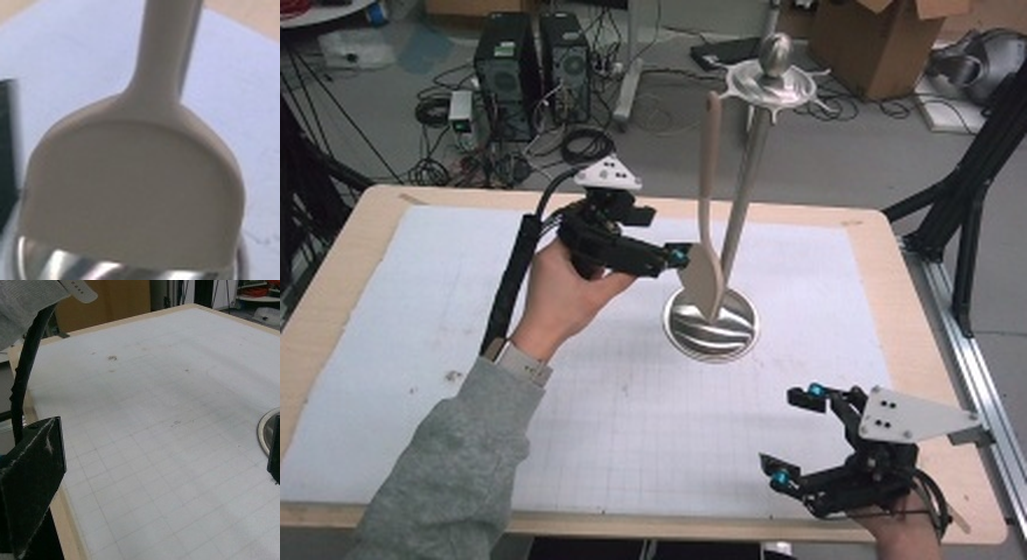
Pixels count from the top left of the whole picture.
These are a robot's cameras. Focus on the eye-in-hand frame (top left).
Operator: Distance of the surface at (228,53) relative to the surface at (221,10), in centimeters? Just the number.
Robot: 7.5
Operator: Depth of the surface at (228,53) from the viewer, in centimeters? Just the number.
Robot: 46.6
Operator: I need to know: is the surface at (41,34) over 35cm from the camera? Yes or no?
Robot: yes
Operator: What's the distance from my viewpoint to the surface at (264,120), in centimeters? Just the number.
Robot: 41.8
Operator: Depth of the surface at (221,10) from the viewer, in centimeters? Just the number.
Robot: 52.0
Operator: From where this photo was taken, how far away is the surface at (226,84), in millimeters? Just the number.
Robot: 441
